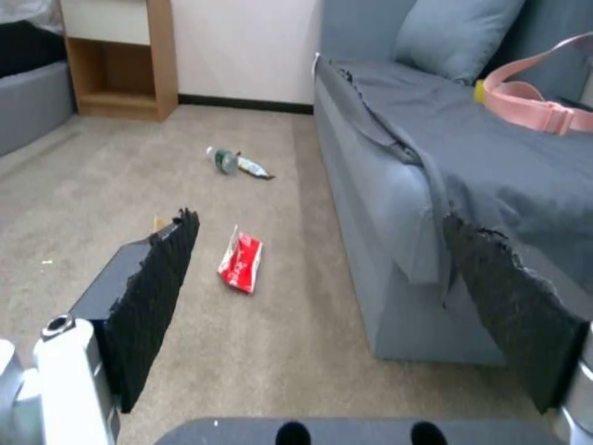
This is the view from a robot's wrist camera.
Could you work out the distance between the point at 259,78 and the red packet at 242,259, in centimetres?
128.0 cm
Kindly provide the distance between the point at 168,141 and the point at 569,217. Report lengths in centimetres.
137.7 cm
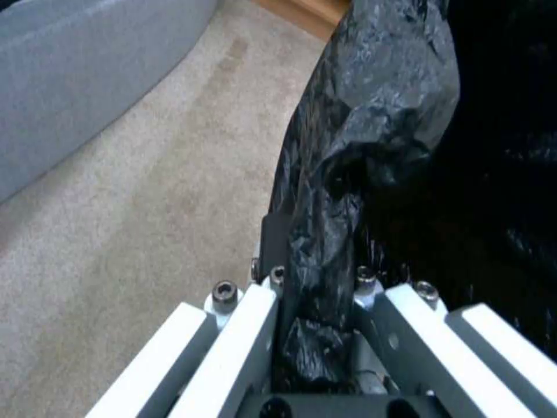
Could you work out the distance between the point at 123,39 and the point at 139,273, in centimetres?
31.3 cm
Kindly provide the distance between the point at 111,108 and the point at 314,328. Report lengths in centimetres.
57.6 cm
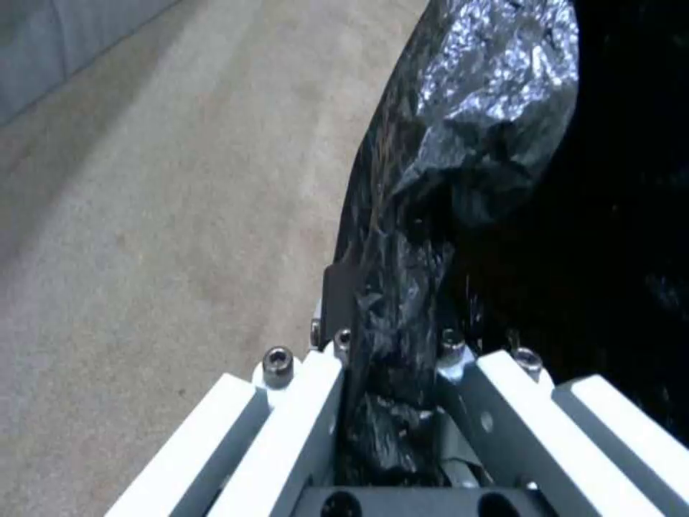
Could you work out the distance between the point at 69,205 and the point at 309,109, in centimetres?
43.8 cm
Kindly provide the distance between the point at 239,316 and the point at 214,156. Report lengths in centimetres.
23.9 cm
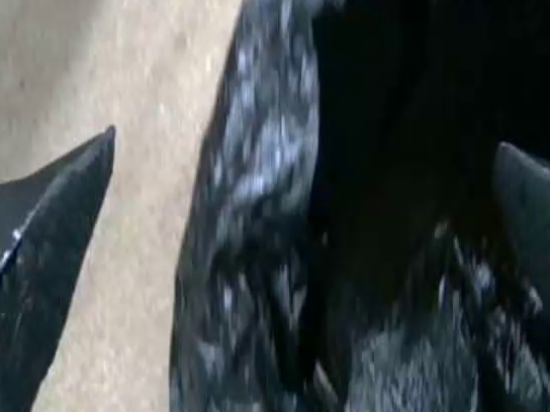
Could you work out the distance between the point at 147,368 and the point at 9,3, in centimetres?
32.4 cm
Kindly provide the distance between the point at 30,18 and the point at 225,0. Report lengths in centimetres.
20.1 cm
